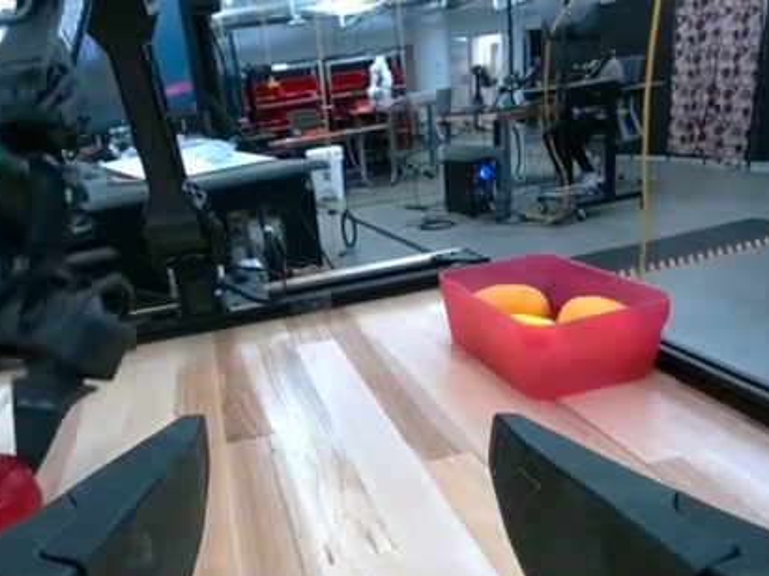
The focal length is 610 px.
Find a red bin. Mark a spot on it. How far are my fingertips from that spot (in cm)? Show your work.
Where the fingertips would meet: at (355, 449), depth ≈ 10.9 cm
Red bin: at (558, 361), depth ≈ 46.7 cm
Forward = object depth − fingertip depth = 46.7 − 10.9 = 35.8 cm
Right of the fingertips ≈ 19.1 cm
Down from the fingertips ≈ -0.6 cm
Distance = √(forward² + right² + down²) = √(35.8² + 19.1² + (-0.6)²) = 40.6 cm
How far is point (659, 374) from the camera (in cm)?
49.3
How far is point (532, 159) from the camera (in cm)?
488.6
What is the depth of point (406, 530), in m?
0.363
